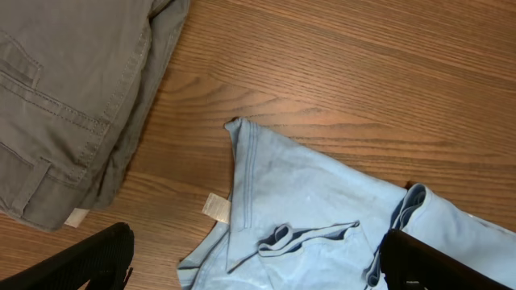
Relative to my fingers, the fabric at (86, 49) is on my left.
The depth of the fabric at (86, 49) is 19.7 centimetres.
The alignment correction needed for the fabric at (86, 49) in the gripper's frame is 13.0 centimetres left and 5.1 centimetres up.
